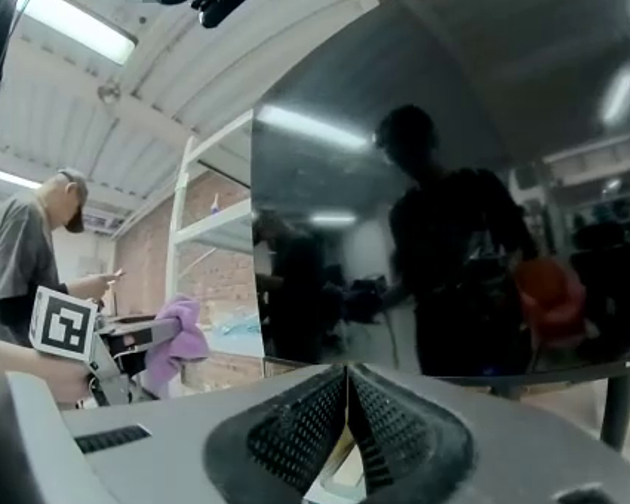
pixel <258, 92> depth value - 70.5 inches
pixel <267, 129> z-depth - 21.2 inches
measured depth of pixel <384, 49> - 12.4 inches
